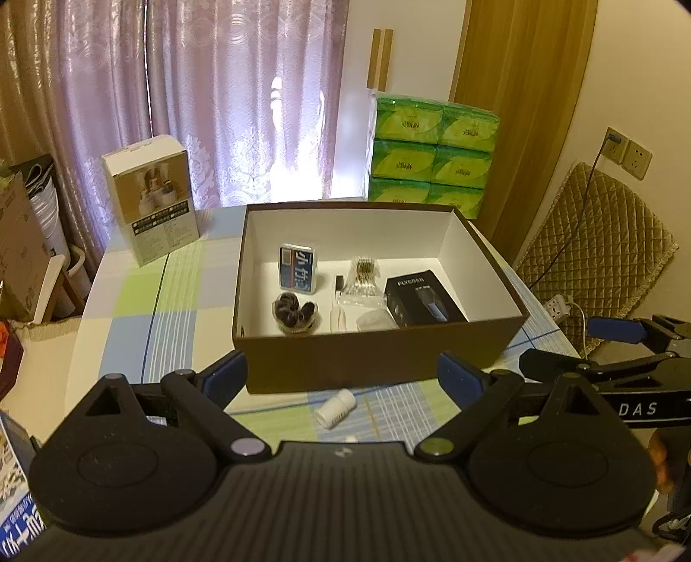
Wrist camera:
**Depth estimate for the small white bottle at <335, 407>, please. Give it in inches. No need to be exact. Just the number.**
14

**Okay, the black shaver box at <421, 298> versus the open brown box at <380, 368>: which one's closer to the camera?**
open brown box

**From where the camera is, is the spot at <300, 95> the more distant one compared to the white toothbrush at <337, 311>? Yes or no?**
yes

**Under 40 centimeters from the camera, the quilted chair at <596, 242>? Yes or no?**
no

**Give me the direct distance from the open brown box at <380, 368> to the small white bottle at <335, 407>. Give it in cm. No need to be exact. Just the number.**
7

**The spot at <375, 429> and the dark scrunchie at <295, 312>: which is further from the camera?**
dark scrunchie at <295, 312>

